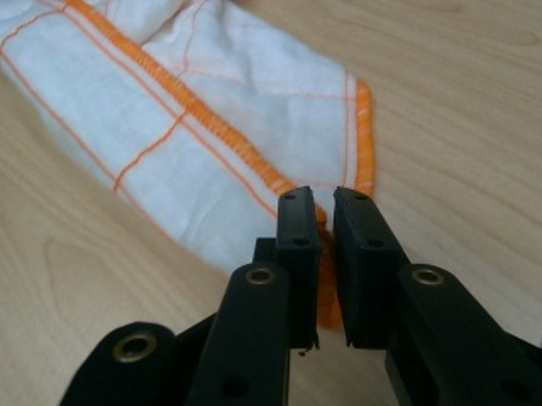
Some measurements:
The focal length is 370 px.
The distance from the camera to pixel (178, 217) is 0.136 m.
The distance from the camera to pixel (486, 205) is 0.137 m.
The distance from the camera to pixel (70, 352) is 0.128 m.
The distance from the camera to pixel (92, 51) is 0.177 m.
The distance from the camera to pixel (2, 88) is 0.199 m.
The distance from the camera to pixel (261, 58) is 0.175 m.
